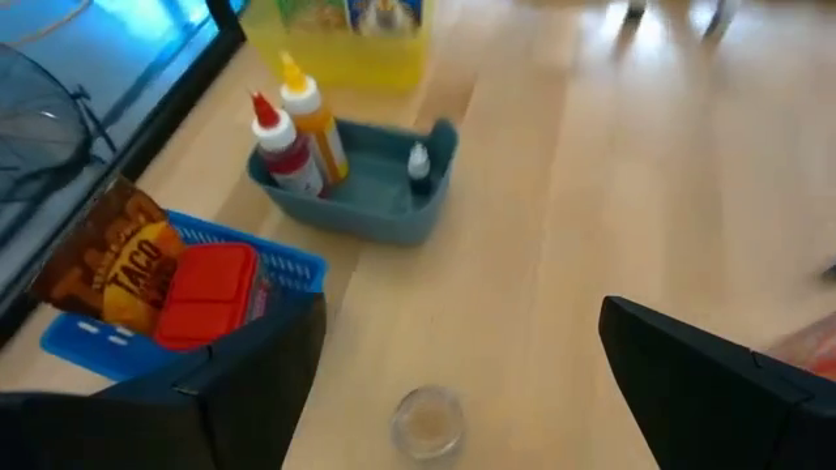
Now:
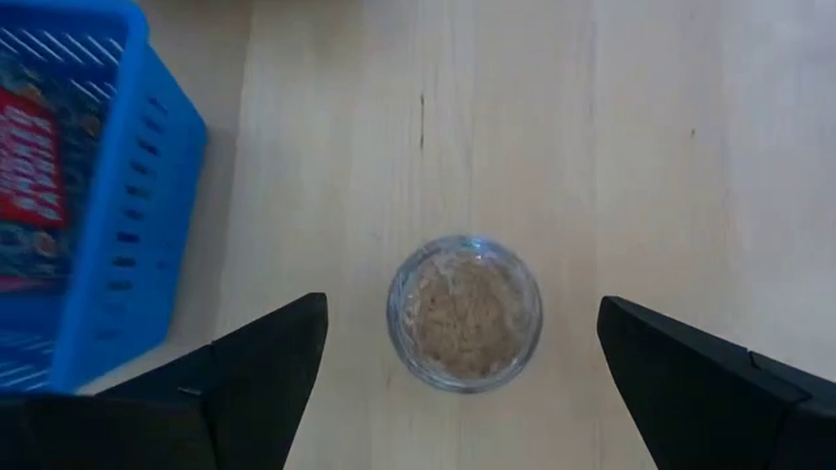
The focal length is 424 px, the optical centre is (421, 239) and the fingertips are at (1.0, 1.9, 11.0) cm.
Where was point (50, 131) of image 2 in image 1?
[266, 297]
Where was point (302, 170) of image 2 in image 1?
[367, 336]
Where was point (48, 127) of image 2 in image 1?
[266, 296]
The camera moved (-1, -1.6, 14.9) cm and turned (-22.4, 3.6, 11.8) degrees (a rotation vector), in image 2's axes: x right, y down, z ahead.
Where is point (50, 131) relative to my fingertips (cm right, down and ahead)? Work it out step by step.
Same point in image 1: (266, 297)
Lens distortion: small
Corrected for the turn = (266, 297) rotated by (22.4, -3.6, -11.8) degrees = (232, 164)
Disparity in x = 232 − 50 = 182 px
Pixels from centre = 232 − 421 = -189 px
Depth = (focal length × move right − pixels from centre × move ahead) / disparity = (424 × (-1) − (-189) × 14.9) / 182 = (-424 − (-2816.1)) / 182 = 2392.1 / 182 = 13.1 cm
Right of the camera ≈ -11.6 cm
Down from the camera ≈ -3.4 cm
From the fingertips = (right, down, depth) − fingertips = (-11.6, -3.4, 13.1) − (1.0, 1.9, 11.0) = (-12.6, -5.3, 2.1) cm
Between the fingers? no
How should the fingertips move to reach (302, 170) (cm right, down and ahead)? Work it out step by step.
Same point in image 1: (367, 336)
Lens distortion: small
Corrected for the turn = (367, 336) rotated by (22.4, -3.6, -11.8) degrees = (344, 181)
Disparity in x = 344 − 302 = 42 px
Pixels from centre = 344 − 421 = -77 px
Depth = (focal length × move right − pixels from centre × move ahead) / disparity = (424 × (-1) − (-77) × 14.9) / 42 = (-424 − (-1147.3)) / 42 = 723.3 / 42 = 17.2 cm
Right of the camera = (x − centre x) × depth / focal length = (302 − 421) × 17.2 / 424 = -4.8 cm
Down from the camera = (y − centre y) × depth / focal length = (170 − 239) × 17.2 / 424 = -2.8 cm
From the fingertips = (right, down, depth) − fingertips = (-4.8, -2.8, 17.2) − (1.0, 1.9, 11.0) = (-5.8, -4.7, 6.2) cm
Between the fingers? no
